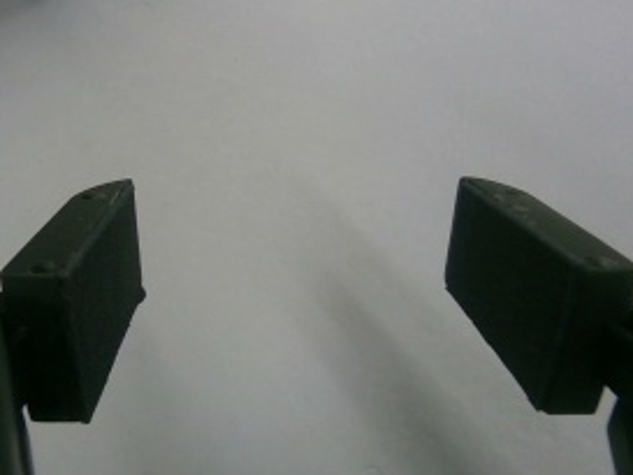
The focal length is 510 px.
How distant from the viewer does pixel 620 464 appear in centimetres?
7.6

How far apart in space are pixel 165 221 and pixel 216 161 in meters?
0.03

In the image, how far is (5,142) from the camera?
239mm

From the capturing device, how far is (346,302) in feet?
0.53

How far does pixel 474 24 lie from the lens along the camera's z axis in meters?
0.22

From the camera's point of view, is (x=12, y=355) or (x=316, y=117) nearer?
(x=12, y=355)

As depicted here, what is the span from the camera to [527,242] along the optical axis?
3.35 inches

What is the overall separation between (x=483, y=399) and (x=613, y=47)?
14.4cm

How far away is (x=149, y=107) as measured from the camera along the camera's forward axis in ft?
0.76

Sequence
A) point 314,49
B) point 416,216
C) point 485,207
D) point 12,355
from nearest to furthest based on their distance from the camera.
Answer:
1. point 12,355
2. point 485,207
3. point 416,216
4. point 314,49

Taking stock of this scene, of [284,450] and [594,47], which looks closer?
[284,450]

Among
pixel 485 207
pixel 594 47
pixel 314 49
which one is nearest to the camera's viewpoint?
pixel 485 207

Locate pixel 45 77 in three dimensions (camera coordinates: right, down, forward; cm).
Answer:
(-15.0, -8.9, 26.2)

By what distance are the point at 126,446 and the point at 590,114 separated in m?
0.19

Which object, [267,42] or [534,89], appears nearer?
[534,89]

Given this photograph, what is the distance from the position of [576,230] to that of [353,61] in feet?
0.52

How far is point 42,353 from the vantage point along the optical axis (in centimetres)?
7.0

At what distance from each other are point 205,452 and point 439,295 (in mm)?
84

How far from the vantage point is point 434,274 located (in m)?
0.16

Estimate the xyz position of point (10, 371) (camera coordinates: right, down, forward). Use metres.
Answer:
(-0.038, 0.017, 0.060)

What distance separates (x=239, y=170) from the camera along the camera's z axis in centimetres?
20.0

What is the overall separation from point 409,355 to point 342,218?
0.173 feet

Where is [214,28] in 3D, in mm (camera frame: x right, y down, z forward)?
(-53, -108, 253)
